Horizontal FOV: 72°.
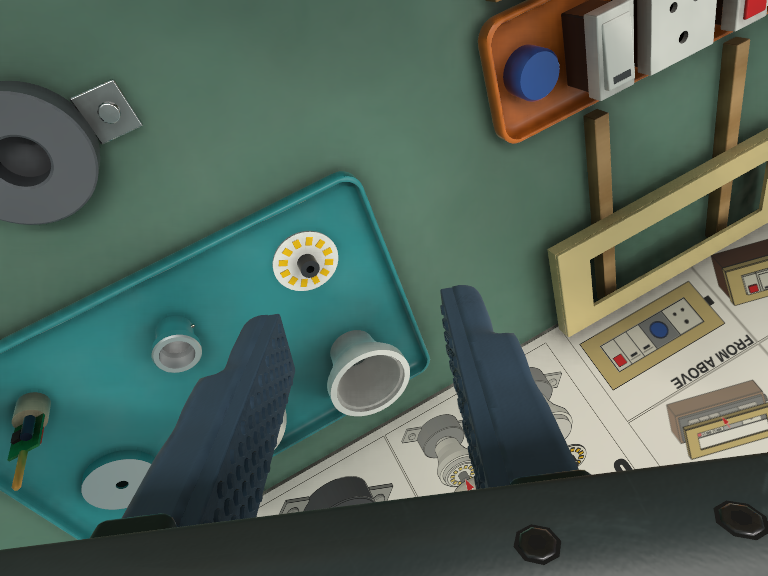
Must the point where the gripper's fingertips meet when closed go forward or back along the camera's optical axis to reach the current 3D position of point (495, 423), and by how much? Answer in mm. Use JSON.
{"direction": "back", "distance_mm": 61}

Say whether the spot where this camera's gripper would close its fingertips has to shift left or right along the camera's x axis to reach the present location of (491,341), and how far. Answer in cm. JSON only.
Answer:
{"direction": "right", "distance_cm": 2.9}

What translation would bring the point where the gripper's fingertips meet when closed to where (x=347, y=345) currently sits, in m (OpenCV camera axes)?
(-0.020, 0.027, 0.207)

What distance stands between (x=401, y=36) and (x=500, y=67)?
6.6 cm

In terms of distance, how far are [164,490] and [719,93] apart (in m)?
0.460

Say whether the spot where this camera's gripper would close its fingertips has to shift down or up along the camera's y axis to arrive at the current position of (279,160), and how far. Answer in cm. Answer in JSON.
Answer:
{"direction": "up", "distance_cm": 8.4}

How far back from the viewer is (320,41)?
0.272 m

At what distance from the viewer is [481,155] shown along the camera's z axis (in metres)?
0.346

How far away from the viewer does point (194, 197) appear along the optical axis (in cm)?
28.9

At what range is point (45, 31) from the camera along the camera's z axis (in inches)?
8.97

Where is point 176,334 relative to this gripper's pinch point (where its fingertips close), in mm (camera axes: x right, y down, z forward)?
(-111, 14, 143)

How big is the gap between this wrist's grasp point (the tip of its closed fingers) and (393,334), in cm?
24.2

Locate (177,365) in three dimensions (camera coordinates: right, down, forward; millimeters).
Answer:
(-121, 45, 307)

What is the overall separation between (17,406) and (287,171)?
20.3 centimetres

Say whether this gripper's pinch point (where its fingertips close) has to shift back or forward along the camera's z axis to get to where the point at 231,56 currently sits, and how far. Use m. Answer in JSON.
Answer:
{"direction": "forward", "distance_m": 0.108}

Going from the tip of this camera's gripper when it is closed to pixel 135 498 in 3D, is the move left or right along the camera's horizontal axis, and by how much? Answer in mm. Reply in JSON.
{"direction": "left", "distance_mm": 37}

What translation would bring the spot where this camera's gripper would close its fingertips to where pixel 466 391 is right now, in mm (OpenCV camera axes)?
(21, 8, -50)

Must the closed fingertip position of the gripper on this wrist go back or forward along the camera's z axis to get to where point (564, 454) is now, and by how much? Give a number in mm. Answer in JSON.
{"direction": "back", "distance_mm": 70}

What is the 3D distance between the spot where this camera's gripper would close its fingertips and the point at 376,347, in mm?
191

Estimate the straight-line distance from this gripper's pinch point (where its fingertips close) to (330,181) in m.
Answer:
0.168
